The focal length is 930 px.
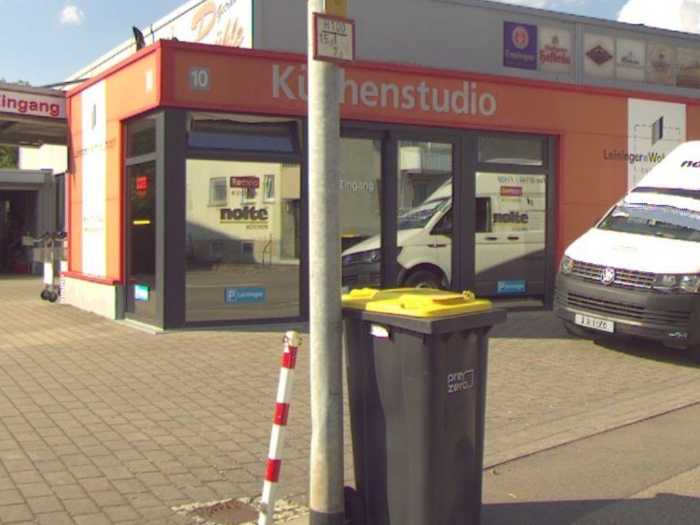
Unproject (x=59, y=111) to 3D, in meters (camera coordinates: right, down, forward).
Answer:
(-4.55, -2.28, 14.27)

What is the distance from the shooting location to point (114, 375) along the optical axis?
25.4 feet

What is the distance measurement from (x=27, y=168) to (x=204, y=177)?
20226 millimetres

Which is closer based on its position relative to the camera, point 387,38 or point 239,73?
point 239,73

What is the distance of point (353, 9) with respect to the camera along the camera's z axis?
13.5ft

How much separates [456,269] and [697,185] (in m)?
3.15

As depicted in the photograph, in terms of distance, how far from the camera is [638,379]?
8806 millimetres

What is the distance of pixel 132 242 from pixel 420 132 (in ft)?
12.9

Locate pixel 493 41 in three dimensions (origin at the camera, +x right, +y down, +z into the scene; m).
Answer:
(2.22, -3.31, 14.36)

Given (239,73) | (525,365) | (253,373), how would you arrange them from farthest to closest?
(239,73) → (525,365) → (253,373)

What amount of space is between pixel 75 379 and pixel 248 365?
155 cm

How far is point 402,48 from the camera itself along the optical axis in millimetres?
13554

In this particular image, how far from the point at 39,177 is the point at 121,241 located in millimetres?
12313

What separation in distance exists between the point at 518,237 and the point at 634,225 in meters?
4.25

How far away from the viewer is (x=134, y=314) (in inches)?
449

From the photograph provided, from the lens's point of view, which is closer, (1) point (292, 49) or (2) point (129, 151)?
(2) point (129, 151)

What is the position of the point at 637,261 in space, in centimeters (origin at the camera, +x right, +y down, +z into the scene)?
(304, -2, 993)

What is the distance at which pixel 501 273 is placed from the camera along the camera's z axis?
574 inches

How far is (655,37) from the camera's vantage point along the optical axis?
52.9ft

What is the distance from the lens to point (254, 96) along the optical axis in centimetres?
1078

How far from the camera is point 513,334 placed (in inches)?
427

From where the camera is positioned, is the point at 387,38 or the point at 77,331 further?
the point at 387,38

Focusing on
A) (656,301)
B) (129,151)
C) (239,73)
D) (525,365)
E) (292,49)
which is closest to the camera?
(525,365)
